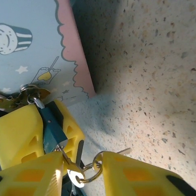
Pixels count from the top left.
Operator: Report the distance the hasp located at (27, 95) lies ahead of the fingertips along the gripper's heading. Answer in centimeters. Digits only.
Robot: 4.2
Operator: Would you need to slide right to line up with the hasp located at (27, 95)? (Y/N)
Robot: N.
